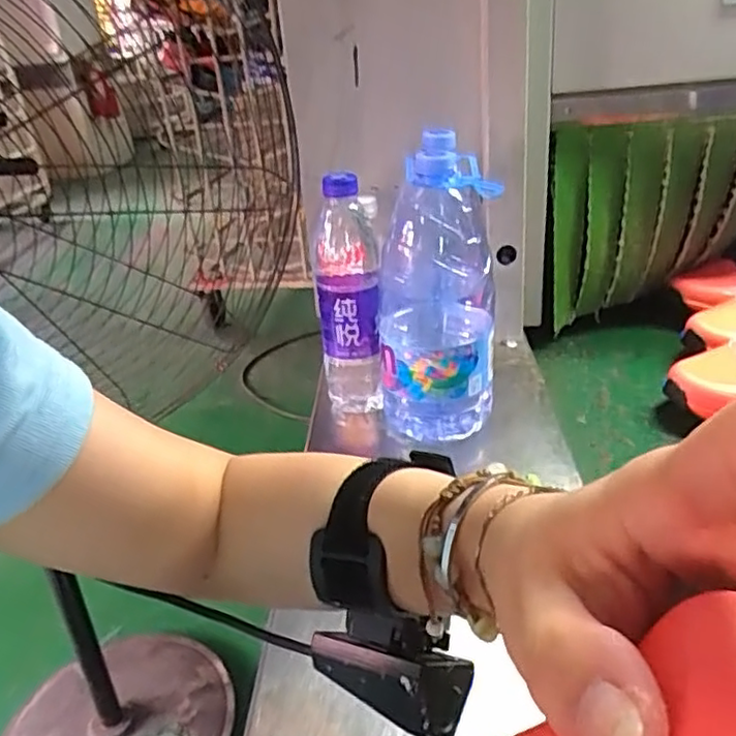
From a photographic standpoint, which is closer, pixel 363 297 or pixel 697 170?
pixel 363 297

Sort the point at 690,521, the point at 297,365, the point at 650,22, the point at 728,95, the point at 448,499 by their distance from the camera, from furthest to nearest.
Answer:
the point at 297,365
the point at 650,22
the point at 728,95
the point at 448,499
the point at 690,521

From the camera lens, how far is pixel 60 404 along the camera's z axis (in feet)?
0.843

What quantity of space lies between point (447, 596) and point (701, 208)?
67.3 cm

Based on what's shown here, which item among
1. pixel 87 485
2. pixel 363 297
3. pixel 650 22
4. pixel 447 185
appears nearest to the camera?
pixel 87 485

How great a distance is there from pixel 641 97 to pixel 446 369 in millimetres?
373

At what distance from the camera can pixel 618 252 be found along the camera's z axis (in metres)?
0.770

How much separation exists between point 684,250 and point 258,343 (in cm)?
178.1

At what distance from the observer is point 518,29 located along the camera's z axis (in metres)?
0.664

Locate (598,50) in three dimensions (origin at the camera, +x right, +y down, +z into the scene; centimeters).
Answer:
(38.5, -53.2, 112.7)

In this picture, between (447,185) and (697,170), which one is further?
(697,170)

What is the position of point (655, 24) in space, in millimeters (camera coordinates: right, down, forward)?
(423, -505, 989)

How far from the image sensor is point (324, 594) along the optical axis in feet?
0.904

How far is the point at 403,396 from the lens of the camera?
595 mm

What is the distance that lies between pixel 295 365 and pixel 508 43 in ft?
5.702

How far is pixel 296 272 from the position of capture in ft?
7.836

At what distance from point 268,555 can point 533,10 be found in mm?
579

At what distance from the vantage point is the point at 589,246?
763 mm

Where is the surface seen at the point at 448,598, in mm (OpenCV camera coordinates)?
(28, 79, 232)

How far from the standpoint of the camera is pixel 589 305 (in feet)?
2.638

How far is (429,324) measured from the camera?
659 millimetres

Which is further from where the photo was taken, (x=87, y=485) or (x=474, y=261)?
(x=474, y=261)

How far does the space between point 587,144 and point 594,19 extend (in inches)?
19.22
